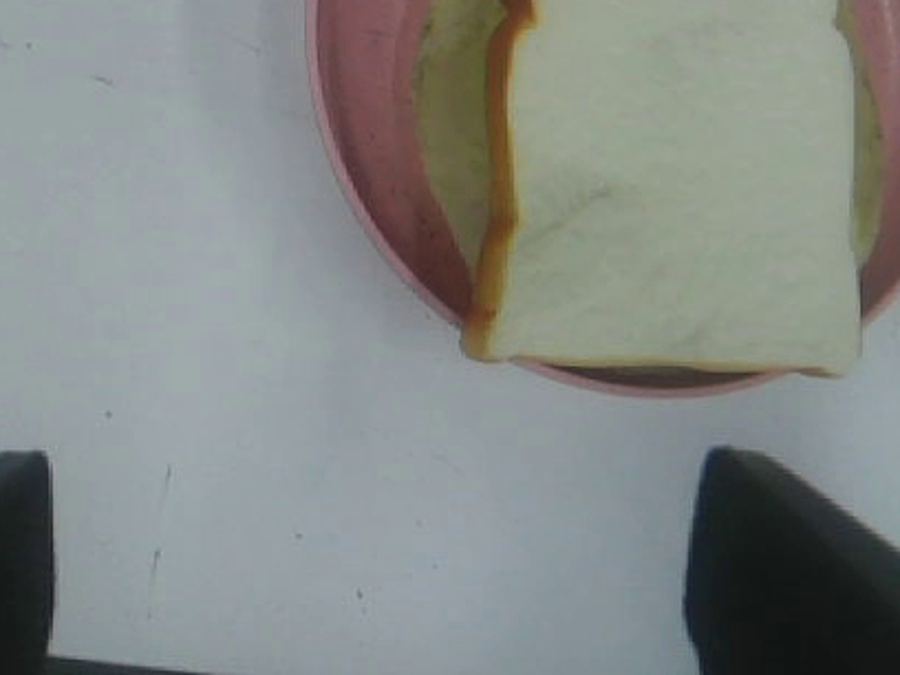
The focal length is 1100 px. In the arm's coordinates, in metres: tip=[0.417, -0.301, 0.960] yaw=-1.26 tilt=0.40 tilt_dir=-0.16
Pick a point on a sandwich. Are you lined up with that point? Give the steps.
Sandwich: at (676, 133)
Where the gripper would land: (223, 343)
Error right in the image: about 0.120 m
Error up in the image: about 0.061 m
Image right, in the arm's axes = (cos(yaw), sin(yaw)) = (cos(-1.26), sin(-1.26)) = (0.306, -0.952)
Image up, in the arm's axes = (-sin(yaw), cos(yaw)) = (0.952, 0.306)
Move = error right * image right + error up * image up = 0.120 * (0.306, -0.952) + 0.061 * (0.952, 0.306) = (0.095, -0.096) m
Goal = tip + move = (0.417, -0.301) + (0.095, -0.096) = (0.512, -0.397) m
Distance to move = sqrt(0.095^2 + (-0.096)^2) = 0.135 m
Lined up (within 0.02 m)? 0.135 >= 0.02, so no
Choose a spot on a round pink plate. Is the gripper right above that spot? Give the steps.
Round pink plate: at (378, 3)
Where the gripper would land: (223, 343)
Error right in the image: about 0.046 m
Error up in the image: about 0.103 m
Image right, in the arm's axes = (cos(yaw), sin(yaw)) = (cos(-1.26), sin(-1.26)) = (0.306, -0.952)
Image up, in the arm's axes = (-sin(yaw), cos(yaw)) = (0.952, 0.306)
Move = error right * image right + error up * image up = 0.046 * (0.306, -0.952) + 0.103 * (0.952, 0.306) = (0.112, -0.012) m
Goal = tip + move = (0.417, -0.301) + (0.112, -0.012) = (0.529, -0.313) m
Distance to move = sqrt(0.112^2 + (-0.012)^2) = 0.113 m
Lined up (within 0.02 m)? 0.113 >= 0.02, so no
